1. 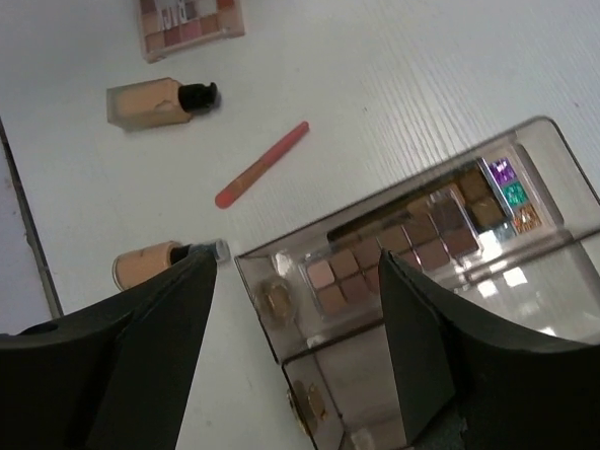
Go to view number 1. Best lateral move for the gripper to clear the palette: right.
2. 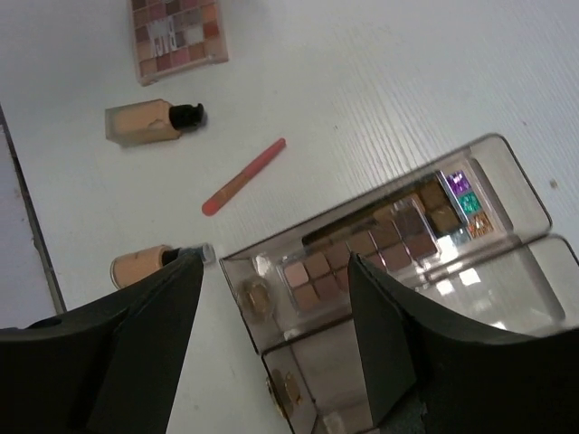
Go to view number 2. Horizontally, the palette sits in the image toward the left.
